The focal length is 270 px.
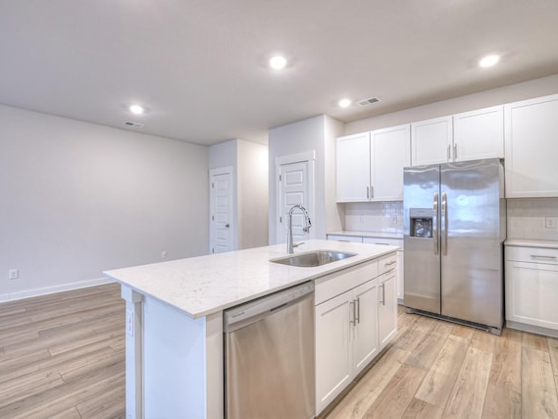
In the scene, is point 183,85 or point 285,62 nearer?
point 285,62

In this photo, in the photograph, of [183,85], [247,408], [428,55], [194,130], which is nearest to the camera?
[247,408]

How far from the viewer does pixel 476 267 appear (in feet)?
9.17

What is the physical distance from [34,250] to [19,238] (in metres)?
0.25

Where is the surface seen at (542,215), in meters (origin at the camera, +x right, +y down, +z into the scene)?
(2.88, 0.06, 2.98)

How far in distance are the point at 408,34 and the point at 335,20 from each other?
0.65 m

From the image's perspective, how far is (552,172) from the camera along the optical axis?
2686mm

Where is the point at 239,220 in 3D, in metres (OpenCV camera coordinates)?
(-0.78, 0.22, 5.49)

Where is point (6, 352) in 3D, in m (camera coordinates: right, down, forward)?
(-2.41, 1.27, 2.43)

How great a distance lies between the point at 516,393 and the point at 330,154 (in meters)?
3.23

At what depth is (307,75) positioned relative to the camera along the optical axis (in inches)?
115

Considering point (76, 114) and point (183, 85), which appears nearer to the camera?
point (183, 85)

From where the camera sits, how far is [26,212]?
12.9 feet

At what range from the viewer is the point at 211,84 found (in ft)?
10.3

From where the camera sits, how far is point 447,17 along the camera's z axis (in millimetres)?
2031

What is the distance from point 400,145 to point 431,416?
2.96 m

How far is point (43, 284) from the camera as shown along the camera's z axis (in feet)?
13.2

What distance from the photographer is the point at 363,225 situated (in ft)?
14.2

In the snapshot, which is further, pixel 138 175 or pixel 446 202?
pixel 138 175

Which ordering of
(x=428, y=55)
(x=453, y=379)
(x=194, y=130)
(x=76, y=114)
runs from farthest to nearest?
(x=194, y=130) → (x=76, y=114) → (x=428, y=55) → (x=453, y=379)

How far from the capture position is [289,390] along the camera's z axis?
138 cm

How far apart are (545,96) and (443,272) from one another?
2.03 metres

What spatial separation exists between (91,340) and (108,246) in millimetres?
2422
